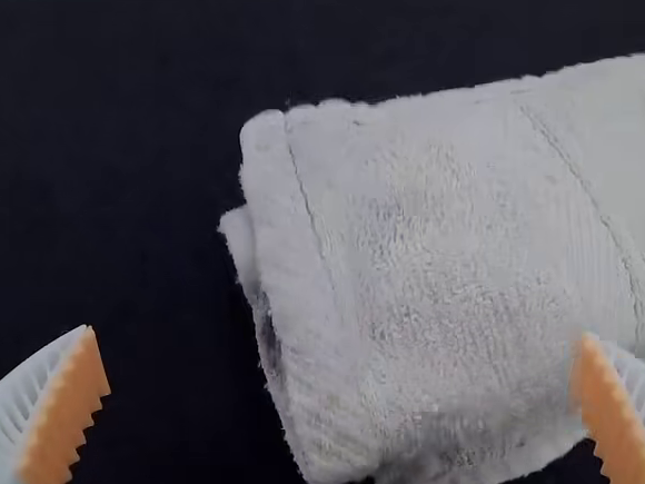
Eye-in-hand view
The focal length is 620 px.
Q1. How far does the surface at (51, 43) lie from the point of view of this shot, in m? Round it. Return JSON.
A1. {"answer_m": 0.19}

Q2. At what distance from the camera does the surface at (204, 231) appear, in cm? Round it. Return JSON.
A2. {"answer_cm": 17}

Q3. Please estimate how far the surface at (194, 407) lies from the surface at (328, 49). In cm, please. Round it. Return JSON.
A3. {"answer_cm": 12}

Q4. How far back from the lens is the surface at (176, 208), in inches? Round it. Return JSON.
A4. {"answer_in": 7}

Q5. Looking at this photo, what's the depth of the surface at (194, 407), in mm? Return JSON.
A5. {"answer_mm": 152}

